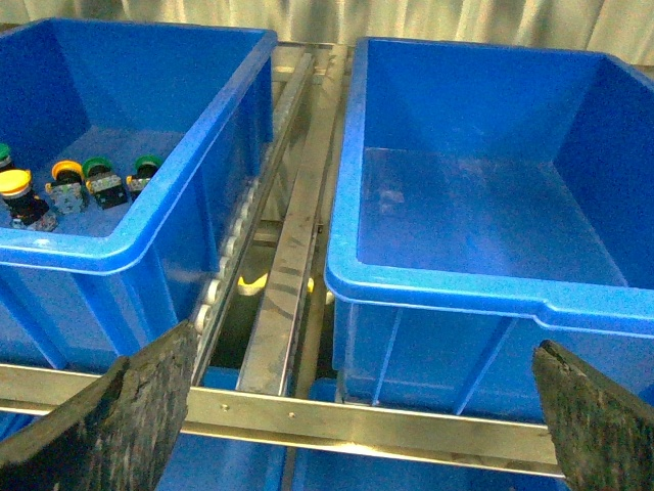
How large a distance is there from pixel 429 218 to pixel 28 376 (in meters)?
0.471

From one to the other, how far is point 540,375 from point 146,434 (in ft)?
0.286

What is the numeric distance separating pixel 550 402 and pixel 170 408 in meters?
0.084

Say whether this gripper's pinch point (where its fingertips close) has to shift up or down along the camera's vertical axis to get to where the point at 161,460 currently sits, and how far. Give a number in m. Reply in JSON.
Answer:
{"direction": "down", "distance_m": 0.023}

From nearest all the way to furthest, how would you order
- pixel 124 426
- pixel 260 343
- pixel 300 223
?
pixel 124 426 → pixel 260 343 → pixel 300 223

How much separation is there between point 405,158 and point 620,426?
634 millimetres

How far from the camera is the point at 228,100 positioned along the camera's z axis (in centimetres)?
40.1

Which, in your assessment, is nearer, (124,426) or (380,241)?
(124,426)

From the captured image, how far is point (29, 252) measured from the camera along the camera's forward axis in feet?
0.776

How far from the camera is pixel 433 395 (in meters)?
0.330

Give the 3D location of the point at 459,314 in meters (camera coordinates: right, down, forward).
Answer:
(0.078, 0.037, 0.239)

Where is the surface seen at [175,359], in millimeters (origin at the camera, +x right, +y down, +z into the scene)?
(-32, 23, 87)

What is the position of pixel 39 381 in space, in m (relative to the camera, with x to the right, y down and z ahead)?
(-0.243, 0.109, 0.341)

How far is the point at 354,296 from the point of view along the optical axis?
0.226 m

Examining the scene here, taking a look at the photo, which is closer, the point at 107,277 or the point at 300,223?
the point at 107,277

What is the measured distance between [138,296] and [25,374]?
156 millimetres

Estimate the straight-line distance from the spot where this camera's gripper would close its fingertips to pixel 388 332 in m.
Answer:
0.171

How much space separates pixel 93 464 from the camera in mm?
62

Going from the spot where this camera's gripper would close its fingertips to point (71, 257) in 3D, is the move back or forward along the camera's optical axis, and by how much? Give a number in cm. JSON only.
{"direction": "forward", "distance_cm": 13.4}

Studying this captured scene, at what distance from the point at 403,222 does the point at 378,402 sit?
26.9 centimetres

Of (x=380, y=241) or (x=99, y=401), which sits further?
(x=380, y=241)

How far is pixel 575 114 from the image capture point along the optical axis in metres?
0.615

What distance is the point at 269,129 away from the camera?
0.609 m

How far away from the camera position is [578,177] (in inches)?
23.39

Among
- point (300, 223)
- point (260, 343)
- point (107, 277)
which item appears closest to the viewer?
point (107, 277)

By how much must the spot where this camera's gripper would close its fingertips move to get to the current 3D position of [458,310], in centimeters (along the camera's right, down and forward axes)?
(6.3, 1.1, 12.2)

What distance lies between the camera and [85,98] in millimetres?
673
